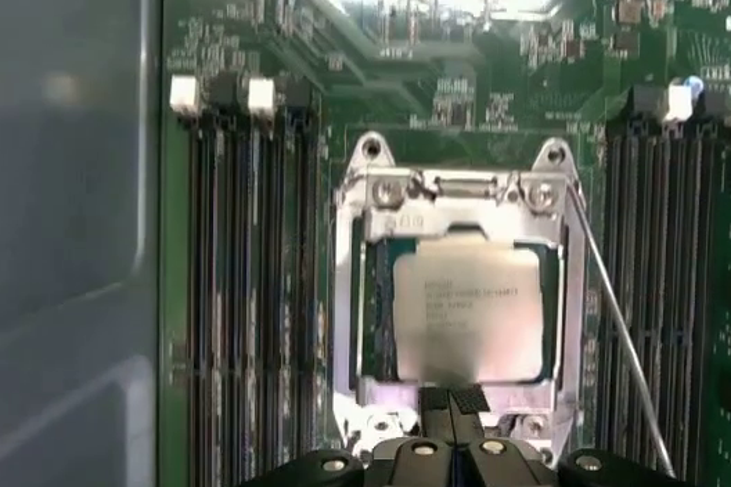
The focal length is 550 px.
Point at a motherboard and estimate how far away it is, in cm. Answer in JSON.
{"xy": [432, 42], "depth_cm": 16.8}
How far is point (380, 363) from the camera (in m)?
0.165
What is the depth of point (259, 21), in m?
0.165
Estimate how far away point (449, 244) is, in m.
0.162
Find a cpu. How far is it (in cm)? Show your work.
Position in the image: (471, 307)
Edge pixels: (393, 308), (543, 308)
Apparent size = 543 − 393 = 150 px
Real size ≈ 4.5 cm
Distance from the camera = focal length × real size / apparent size = 550 × 4.5 / 150 = 16.5 cm
